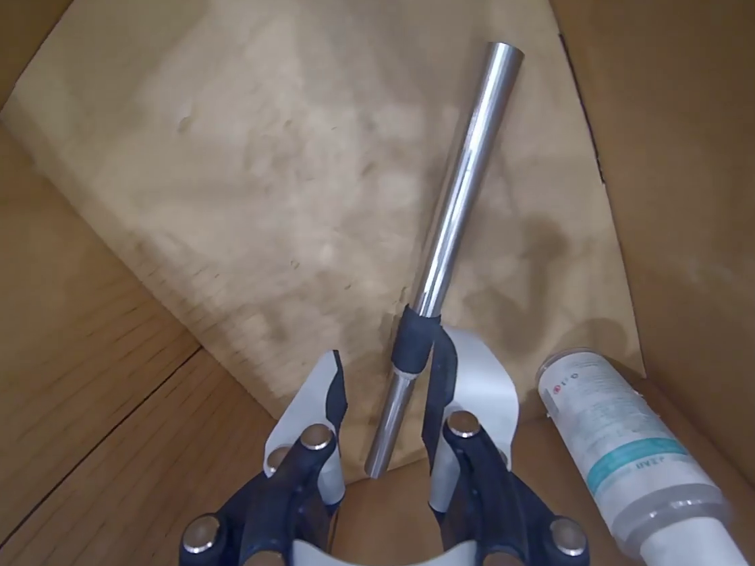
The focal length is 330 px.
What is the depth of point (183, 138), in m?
0.141
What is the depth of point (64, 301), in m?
0.134
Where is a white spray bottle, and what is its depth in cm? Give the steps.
Location: (638, 473)
Endpoints: (622, 552), (712, 480)
Size in pixels = √((712 − 622)² + (552 − 480)²) = 115 px
Actual size ≈ 4.2 cm
Depth = focal length × actual size / size in pixels = 330 × 4.2 / 115 = 12.1 cm
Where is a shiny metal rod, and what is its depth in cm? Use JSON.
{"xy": [463, 204], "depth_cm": 14.4}
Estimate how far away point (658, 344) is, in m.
0.165
